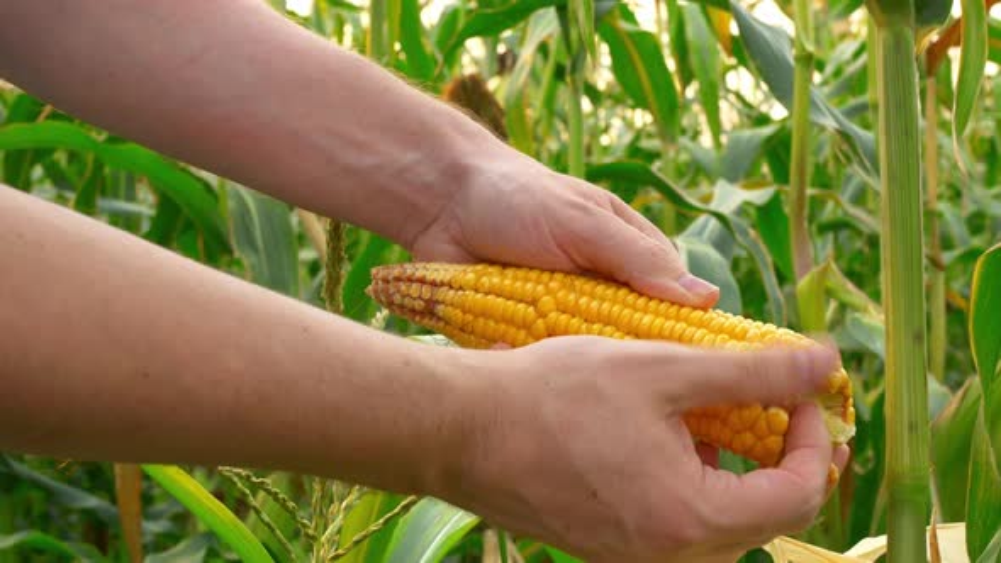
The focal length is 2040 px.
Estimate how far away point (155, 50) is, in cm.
85.1
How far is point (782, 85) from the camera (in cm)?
114.2
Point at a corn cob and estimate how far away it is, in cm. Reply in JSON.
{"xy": [609, 317], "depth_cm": 78.1}
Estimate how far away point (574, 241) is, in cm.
83.9
